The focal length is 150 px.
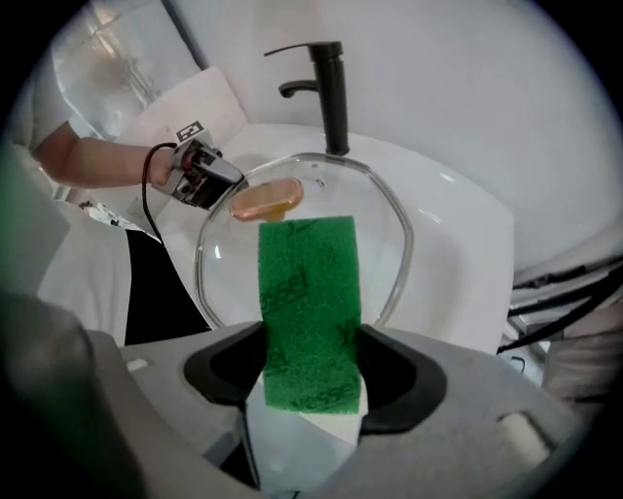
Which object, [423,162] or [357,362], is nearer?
[357,362]

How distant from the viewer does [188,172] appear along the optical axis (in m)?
0.192

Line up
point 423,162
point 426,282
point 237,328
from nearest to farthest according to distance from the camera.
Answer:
1. point 237,328
2. point 426,282
3. point 423,162

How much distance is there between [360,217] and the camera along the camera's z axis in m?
0.191

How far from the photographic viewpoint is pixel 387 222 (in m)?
0.180

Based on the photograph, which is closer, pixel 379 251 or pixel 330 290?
pixel 330 290

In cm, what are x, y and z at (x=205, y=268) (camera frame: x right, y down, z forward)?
(-16.8, 3.3, 20.0)

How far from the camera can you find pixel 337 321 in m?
0.094

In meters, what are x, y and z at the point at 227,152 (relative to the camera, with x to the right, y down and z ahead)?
(-0.240, -0.264, 0.336)

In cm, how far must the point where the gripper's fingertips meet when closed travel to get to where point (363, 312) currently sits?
7.8

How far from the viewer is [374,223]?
184 millimetres

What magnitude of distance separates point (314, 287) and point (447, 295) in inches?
6.54

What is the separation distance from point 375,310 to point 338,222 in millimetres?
111

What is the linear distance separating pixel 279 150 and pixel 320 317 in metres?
0.323

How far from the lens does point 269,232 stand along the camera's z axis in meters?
0.104

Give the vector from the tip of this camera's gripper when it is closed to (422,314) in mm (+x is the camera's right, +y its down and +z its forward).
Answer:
(132, 23, 30)

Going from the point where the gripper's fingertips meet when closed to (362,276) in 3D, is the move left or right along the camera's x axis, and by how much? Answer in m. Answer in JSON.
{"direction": "right", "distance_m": 0.064}

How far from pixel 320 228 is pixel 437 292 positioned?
161 mm

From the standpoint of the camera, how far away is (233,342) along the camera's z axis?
6.6 centimetres

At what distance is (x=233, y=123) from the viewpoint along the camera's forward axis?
35.3 centimetres

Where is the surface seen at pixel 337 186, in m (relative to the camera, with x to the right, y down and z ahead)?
(0.037, -0.094, 0.217)

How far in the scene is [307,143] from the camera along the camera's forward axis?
0.863 feet

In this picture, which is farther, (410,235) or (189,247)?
(189,247)

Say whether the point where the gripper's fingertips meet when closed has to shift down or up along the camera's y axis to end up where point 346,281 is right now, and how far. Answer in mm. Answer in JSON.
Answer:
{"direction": "up", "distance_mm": 30}

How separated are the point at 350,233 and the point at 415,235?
0.403ft

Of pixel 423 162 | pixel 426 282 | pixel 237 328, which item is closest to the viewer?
pixel 237 328

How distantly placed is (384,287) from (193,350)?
0.173 metres
